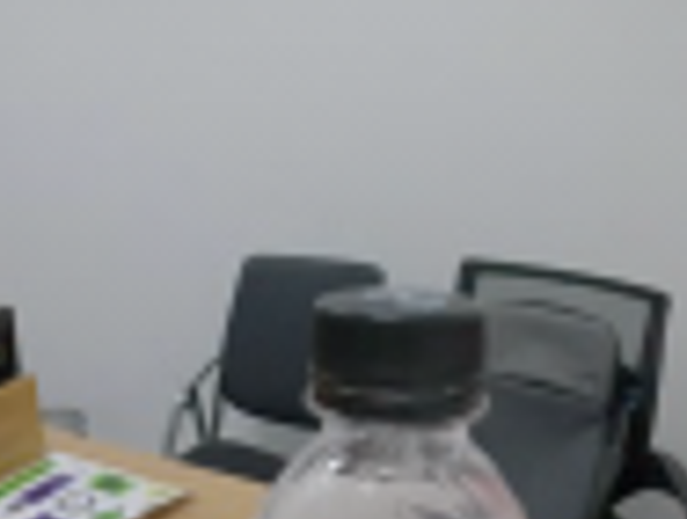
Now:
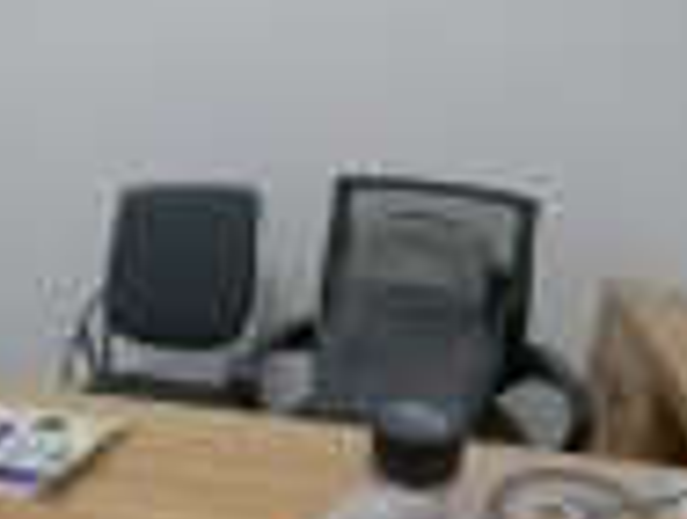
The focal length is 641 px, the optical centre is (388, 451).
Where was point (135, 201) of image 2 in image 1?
[254, 270]
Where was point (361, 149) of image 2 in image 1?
[486, 233]
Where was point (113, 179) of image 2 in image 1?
[238, 246]
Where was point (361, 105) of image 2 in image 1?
[491, 189]
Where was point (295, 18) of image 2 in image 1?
[426, 93]
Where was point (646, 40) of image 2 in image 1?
out of view
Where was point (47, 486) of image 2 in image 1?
out of view
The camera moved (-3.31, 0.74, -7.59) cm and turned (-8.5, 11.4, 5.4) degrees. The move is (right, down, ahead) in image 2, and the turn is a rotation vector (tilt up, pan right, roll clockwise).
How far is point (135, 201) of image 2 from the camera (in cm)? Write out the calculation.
Same point in image 1: (254, 270)
Lens distortion: too large to triangulate
Depth by eye: about 137.8 cm
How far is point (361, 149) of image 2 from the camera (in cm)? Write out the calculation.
Same point in image 1: (486, 233)
Lens distortion: too large to triangulate
Depth by eye: about 148.6 cm
